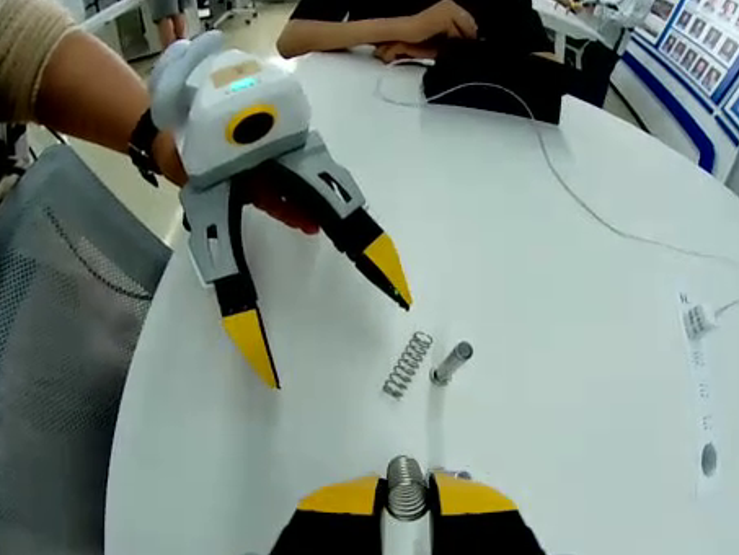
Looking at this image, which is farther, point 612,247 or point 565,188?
point 565,188

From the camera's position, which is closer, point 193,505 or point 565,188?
point 193,505

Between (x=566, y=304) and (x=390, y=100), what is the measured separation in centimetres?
35.8

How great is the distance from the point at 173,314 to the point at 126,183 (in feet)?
5.194

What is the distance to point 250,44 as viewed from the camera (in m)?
2.255

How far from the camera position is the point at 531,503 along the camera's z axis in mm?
196

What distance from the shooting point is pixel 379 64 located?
51.9 cm

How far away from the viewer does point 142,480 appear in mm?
188

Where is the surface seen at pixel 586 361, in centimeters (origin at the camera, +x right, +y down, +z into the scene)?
(19.5, 7.3, 26.0)

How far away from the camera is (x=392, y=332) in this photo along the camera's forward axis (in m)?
0.265

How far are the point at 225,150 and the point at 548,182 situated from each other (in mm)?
377

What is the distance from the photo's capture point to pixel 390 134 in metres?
0.400

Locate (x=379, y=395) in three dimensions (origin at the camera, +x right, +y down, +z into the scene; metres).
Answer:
(0.006, 0.085, 0.238)

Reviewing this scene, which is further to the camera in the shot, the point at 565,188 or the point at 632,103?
the point at 632,103

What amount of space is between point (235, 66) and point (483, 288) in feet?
0.838

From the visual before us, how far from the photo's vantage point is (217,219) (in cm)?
18.8

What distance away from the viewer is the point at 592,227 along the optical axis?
13.81 inches

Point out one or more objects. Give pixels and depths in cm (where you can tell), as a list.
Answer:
- spring [402, 483]: 10.8 cm
- grey mesh chair [36, 386]
